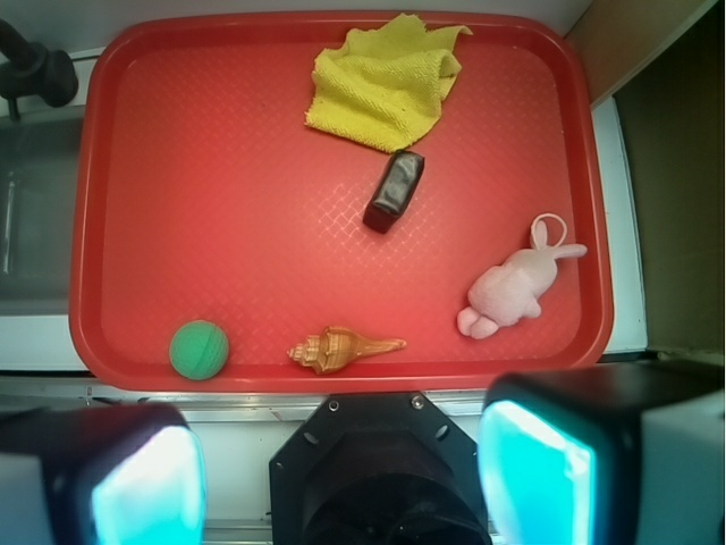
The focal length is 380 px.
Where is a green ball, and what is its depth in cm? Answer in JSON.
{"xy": [201, 349], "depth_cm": 24.5}
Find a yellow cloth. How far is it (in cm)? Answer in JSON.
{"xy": [386, 80], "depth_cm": 28.5}
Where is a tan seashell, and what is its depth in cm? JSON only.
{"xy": [342, 349], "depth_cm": 25.6}
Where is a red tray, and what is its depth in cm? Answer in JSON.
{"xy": [228, 227], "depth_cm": 28.8}
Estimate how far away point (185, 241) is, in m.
0.286
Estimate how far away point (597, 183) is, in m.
0.286
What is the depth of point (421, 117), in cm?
29.4
